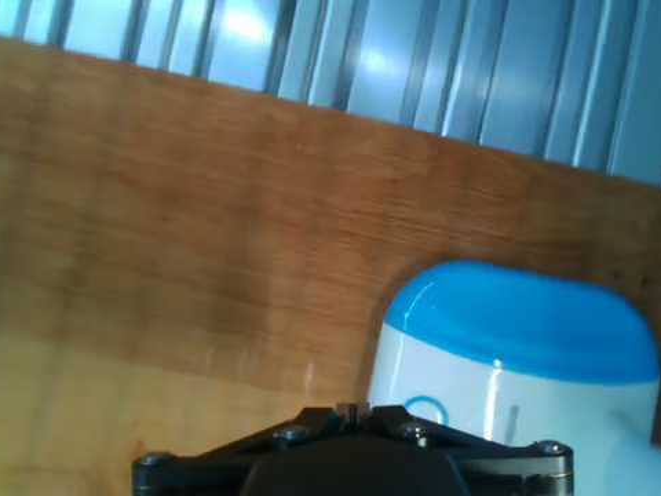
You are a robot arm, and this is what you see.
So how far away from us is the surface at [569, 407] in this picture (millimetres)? 315 millimetres
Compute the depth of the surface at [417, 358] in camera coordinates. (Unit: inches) 12.5 inches
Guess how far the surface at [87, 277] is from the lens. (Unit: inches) 13.2 inches
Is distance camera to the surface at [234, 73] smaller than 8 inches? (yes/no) no
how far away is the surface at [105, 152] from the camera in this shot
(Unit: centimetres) 33.4 centimetres
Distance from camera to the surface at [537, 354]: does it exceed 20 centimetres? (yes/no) yes
